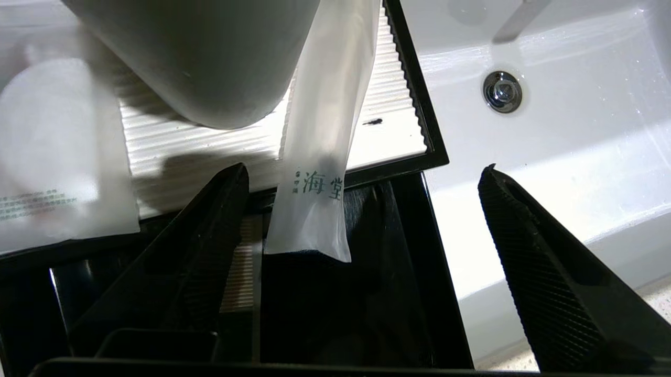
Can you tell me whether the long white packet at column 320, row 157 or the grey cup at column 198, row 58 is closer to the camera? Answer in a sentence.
The grey cup is nearer.
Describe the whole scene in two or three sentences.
A black-framed tray with a ribbed white surface sits beside a white sink, holding a grey cup-like container and translucent packets with green printing. Two dark, textured gripper fingers reach in from the bottom of the view. The sink on the right has a round metal drain.
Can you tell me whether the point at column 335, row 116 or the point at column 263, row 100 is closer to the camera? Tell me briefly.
Going with the point at column 263, row 100.
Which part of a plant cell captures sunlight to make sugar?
The chloroplast
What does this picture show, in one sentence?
It shows a gripper's two black fingers above a bathroom-style counter area, with packets and a grey container on a ribbed tray next to a white sink.
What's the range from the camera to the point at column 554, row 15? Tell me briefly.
40.7 cm from the camera.
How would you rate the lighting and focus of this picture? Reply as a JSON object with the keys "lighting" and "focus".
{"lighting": "bright, with visible shadows and strong contrast", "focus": "mostly sharp"}
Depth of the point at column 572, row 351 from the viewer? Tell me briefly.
7.2 cm from the camera.
